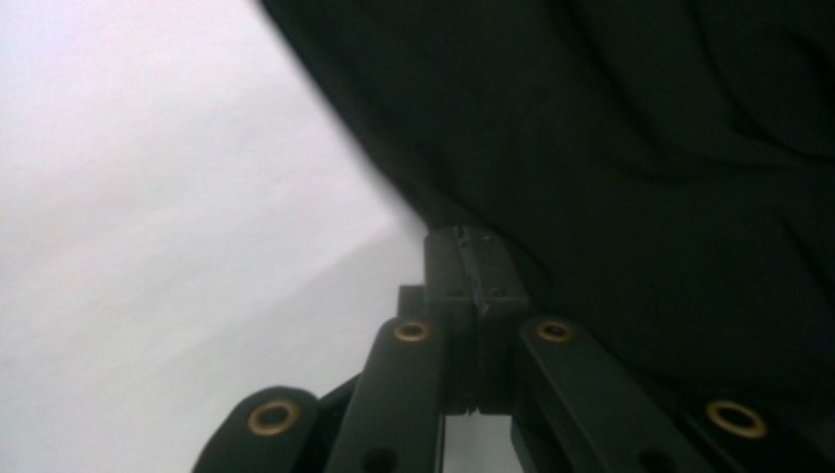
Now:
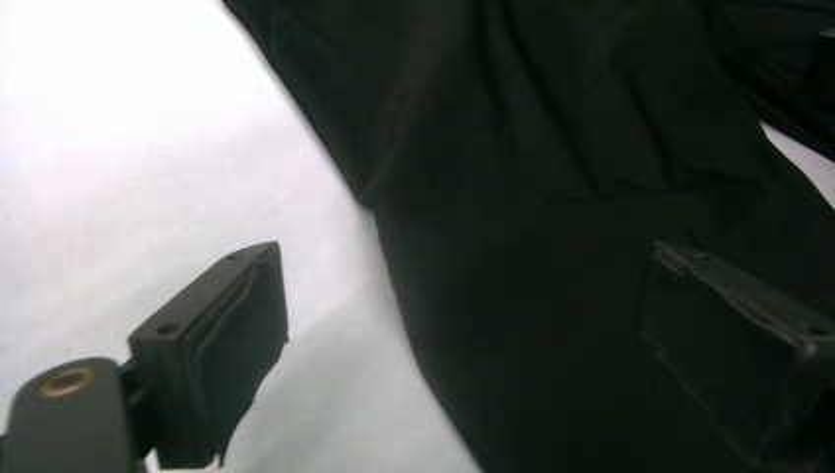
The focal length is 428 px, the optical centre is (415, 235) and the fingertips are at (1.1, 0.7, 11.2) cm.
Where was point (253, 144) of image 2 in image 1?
[243, 108]
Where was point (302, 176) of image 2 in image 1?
[302, 145]
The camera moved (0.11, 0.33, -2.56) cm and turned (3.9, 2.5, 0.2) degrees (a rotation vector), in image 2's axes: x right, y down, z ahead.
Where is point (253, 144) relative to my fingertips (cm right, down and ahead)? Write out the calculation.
In image 1: (243, 108)
Lens distortion: small
With the camera's turn undone = (243, 108) rotated by (-3.9, -2.5, -0.2) degrees = (224, 138)
Disparity in x = 224 - 253 = -29 px
Pixels from centre = 224 - 415 = -191 px
Depth = (focal length * move right - pixels from centre * move ahead) / disparity = (428 * 0.11 - (-191) * (-2.56)) / (-29) = (47.08 - 488.96) / (-29) = -441.88 / (-29) = 15.2 cm
Right of the camera = (x - centre x) * depth / focal length = (253 - 415) * 15.2 / 428 = -5.8 cm
Down from the camera = (y - centre y) * depth / focal length = (144 - 235) * 15.2 / 428 = -3.2 cm
From the fingertips = (right, down, depth) - fingertips = (-5.8, -3.2, 15.2) - (1.1, 0.7, 11.2) = (-6.9, -3.9, 4.0) cm
Would closing now pinch that exact spot? no
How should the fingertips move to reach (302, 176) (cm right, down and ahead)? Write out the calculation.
In image 1: (302, 145)
Lens distortion: small
With the camera's turn undone = (302, 145) rotated by (-3.9, -2.5, -0.2) degrees = (283, 175)
Disparity in x = 283 - 302 = -19 px
Pixels from centre = 283 - 415 = -132 px
Depth = (focal length * move right - pixels from centre * move ahead) / disparity = (428 * 0.11 - (-132) * (-2.56)) / (-19) = (47.08 - 337.92) / (-19) = -290.84 / (-19) = 15.3 cm
Right of the camera = (x - centre x) * depth / focal length = (302 - 415) * 15.3 / 428 = -4.0 cm
Down from the camera = (y - centre y) * depth / focal length = (176 - 235) * 15.3 / 428 = -2.1 cm
From the fingertips = (right, down, depth) - fingertips = (-4.0, -2.1, 15.3) - (1.1, 0.7, 11.2) = (-5.1, -2.8, 4.1) cm
Would closing now pinch that exact spot? no
